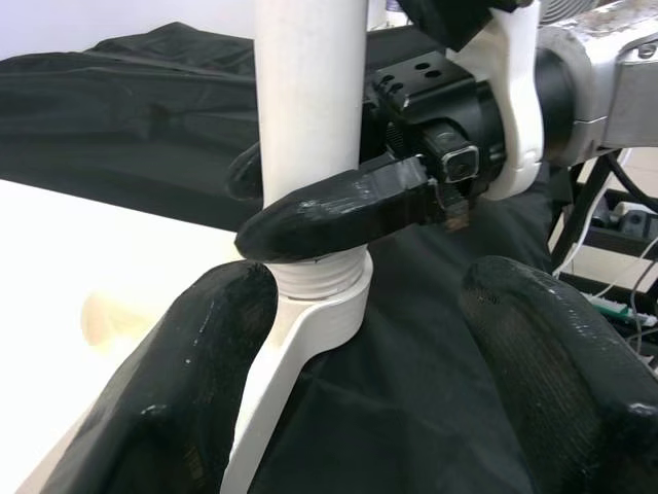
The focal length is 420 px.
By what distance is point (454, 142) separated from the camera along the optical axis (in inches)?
5.39

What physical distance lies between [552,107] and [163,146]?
331mm

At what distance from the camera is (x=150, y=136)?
39.6 cm

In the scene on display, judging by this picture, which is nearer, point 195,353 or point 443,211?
point 195,353

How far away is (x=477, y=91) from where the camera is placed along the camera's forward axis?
5.47 inches

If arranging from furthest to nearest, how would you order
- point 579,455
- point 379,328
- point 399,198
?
point 379,328 > point 399,198 > point 579,455

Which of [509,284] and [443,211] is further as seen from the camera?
[443,211]

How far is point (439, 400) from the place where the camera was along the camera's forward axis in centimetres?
20.6

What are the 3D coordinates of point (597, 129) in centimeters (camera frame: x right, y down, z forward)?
(10.3, -4.6, 15.8)

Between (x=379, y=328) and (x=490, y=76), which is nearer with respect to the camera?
(x=490, y=76)

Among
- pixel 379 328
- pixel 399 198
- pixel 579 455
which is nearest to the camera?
pixel 579 455

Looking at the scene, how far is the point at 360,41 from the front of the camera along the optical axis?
13.2cm

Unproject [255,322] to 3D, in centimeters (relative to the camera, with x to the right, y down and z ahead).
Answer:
(-1.6, 1.5, 8.7)

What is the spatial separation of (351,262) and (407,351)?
7.5 cm

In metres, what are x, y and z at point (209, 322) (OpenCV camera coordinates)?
(-0.020, 0.012, 0.070)

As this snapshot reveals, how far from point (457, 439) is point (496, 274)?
0.13 m

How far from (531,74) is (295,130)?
0.08 metres

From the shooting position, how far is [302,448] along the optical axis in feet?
0.62

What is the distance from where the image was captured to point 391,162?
0.14 metres

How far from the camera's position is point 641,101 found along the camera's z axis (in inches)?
5.92

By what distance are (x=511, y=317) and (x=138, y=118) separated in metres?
0.44

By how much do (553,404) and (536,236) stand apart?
0.27 metres

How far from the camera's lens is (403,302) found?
25.4 cm
